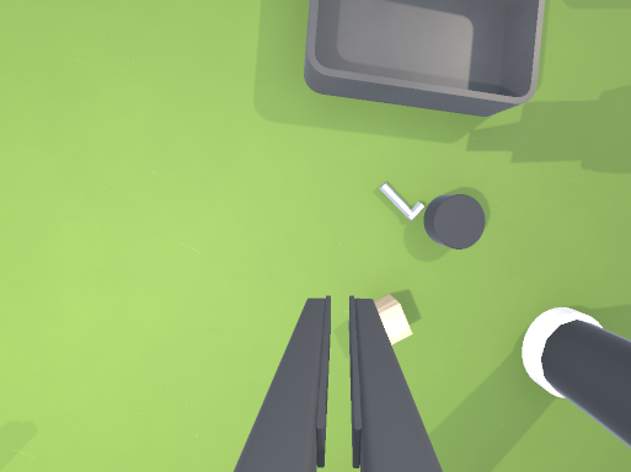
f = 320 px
In the end effector's frame, the tray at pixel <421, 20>'s up/down displacement from the approach line is one hundred sixteen millimetres up.
The side offset from the fingertips to the cube works out to forty-six millimetres to the right.
Depth aside, aligning with pixel <144, 97> needs a move of one hundred sixty-eight millimetres to the left and forty-eight millimetres up.
To bring the tool in line with the tray, nudge it right.
The TCP must translate sideways to align with the cylinder, by one hundred five millimetres to the right.
Compared with the fingertips, the hex key sits off to the side by fifty-seven millimetres to the right.
From the hand's current position, pixel <164, 344> is to the left.
In the end effector's frame, the cube's up/down displacement from the approach line is one hundred thirty-six millimetres down.
